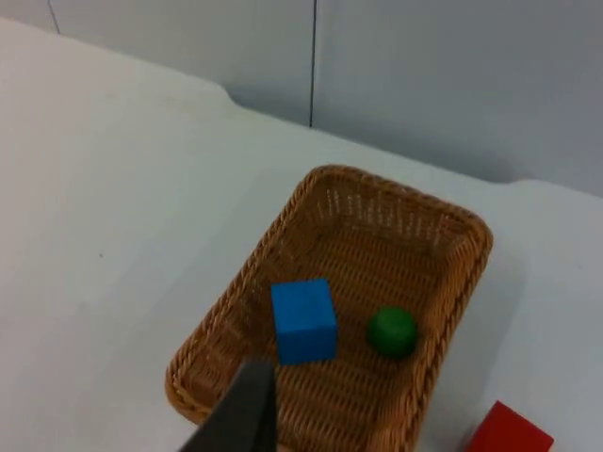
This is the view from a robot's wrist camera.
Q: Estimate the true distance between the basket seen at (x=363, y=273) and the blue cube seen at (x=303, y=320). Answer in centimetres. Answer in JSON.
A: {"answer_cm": 12.3}
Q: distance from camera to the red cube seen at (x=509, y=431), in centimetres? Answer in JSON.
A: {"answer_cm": 43.4}
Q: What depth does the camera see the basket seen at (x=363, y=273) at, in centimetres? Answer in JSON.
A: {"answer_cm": 56.9}
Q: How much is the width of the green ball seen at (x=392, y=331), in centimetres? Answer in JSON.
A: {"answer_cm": 4.3}
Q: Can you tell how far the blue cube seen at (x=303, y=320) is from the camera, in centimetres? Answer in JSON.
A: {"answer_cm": 46.6}
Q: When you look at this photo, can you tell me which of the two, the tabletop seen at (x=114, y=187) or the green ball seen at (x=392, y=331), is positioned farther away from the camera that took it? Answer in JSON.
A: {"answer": "tabletop"}
